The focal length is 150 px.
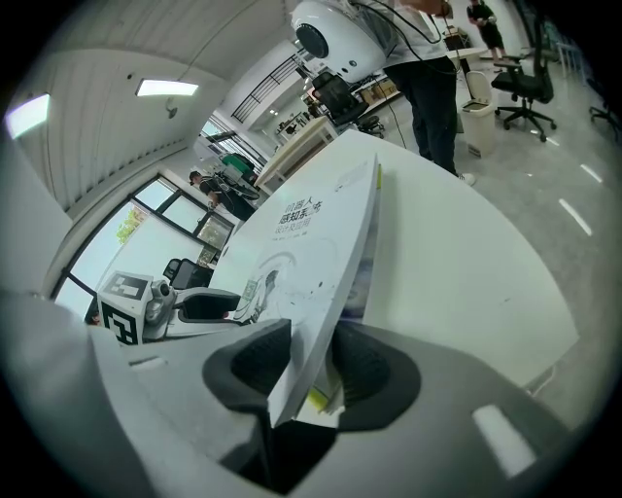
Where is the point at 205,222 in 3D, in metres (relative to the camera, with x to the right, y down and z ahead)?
(-2.410, -0.606, 2.834)

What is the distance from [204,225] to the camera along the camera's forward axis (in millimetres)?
2812

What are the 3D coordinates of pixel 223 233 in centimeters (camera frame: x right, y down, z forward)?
(-214.4, -36.4, 316.8)

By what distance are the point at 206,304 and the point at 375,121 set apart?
271.8 cm

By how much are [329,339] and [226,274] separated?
1.572 feet

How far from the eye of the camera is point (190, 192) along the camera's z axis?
8.546ft

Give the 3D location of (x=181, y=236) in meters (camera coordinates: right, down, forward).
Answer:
(-2.605, -0.244, 2.319)

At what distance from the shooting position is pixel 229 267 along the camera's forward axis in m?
0.48

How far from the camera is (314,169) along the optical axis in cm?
38.2

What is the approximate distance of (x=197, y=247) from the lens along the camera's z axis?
99.58 inches

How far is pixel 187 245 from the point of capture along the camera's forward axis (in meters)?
2.36

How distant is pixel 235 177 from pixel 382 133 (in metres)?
3.08

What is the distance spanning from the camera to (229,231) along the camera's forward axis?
3325mm

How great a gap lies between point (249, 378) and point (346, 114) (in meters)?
2.56

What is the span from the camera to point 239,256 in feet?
1.51

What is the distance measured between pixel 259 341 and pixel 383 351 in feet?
0.24

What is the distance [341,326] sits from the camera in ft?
0.32

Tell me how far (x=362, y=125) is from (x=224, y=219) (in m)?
3.51
